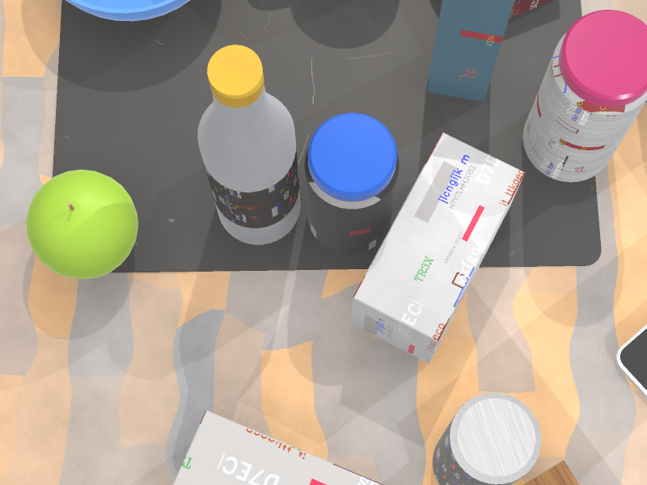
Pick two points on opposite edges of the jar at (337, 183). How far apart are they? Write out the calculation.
Real span ~ 5.7 cm
Edge pixels: (306, 183), (396, 183)
Apparent span = 396 - 306 = 90 px
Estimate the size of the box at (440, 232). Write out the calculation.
Real span ~ 14.4 cm
Edge pixels: (385, 340), (482, 152)
Apparent span = sqrt((482 - 385)**2 + (340 - 152)**2) = 212 px
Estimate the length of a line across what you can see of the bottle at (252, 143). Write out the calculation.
Real span ~ 5.8 cm
Edge pixels: (201, 154), (295, 135)
Apparent span = sqrt((295 - 201)**2 + (154 - 135)**2) = 96 px
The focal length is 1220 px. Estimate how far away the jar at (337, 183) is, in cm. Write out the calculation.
Depth = focal length * real span / apparent span = 1220 * 5.7 / 90 = 77.3 cm
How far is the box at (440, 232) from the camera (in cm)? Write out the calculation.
Depth = focal length * real span / apparent span = 1220 * 14.4 / 212 = 82.9 cm
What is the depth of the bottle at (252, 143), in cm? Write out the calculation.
Depth = focal length * real span / apparent span = 1220 * 5.8 / 96 = 73.7 cm
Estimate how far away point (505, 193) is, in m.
0.81
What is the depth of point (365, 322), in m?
0.83
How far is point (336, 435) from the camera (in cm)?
83.7
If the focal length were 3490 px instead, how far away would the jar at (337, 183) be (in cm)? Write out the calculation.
Depth = focal length * real span / apparent span = 3490 * 5.7 / 90 = 221.0 cm
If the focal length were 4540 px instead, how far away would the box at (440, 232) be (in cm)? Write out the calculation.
Depth = focal length * real span / apparent span = 4540 * 14.4 / 212 = 308.4 cm
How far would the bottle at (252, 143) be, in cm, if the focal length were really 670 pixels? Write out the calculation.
Depth = focal length * real span / apparent span = 670 * 5.8 / 96 = 40.5 cm
